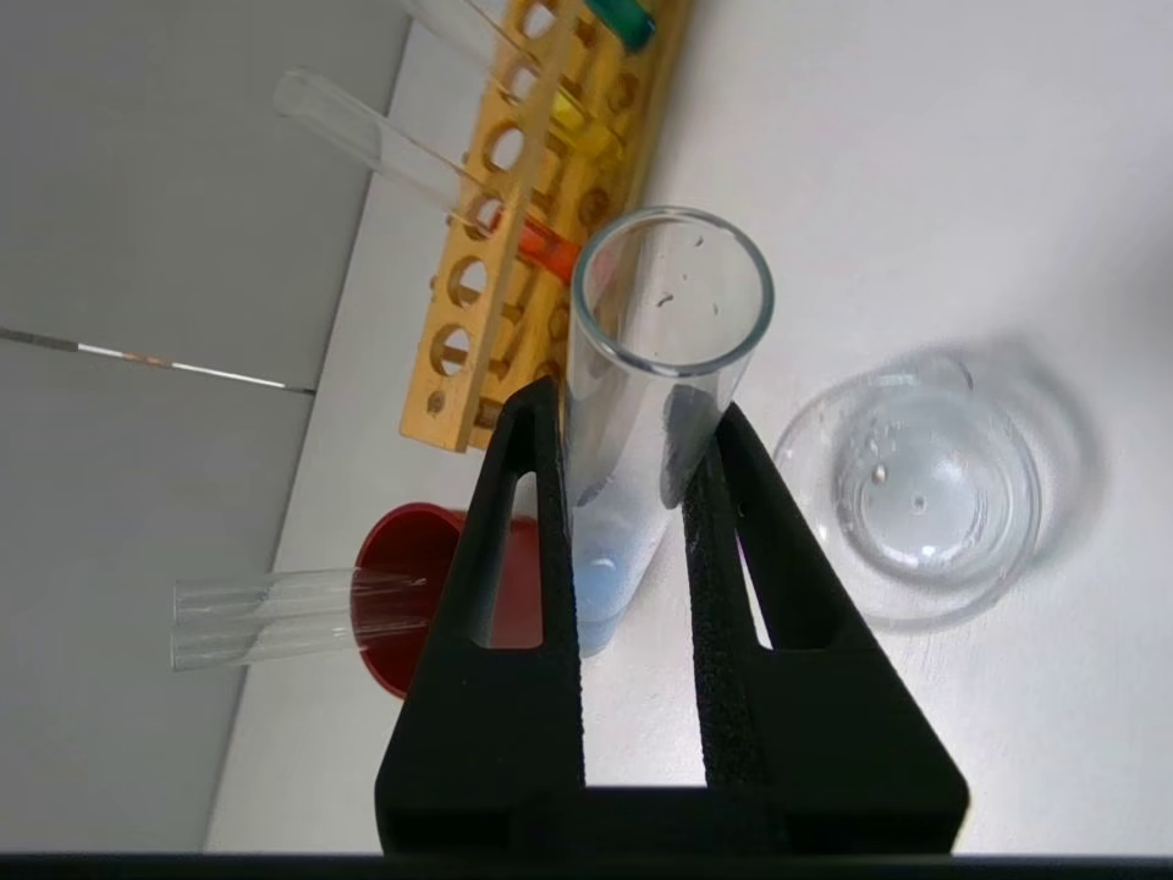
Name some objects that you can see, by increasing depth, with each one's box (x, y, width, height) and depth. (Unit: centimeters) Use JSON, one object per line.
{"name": "clear glass test tube", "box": [274, 68, 305, 214], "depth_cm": 26.2}
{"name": "clear glass beaker", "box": [773, 339, 333, 293], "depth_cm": 29.7}
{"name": "wooden test tube rack", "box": [401, 0, 291, 452], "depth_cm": 33.1}
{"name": "red plastic cup", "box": [351, 502, 190, 196], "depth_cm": 36.5}

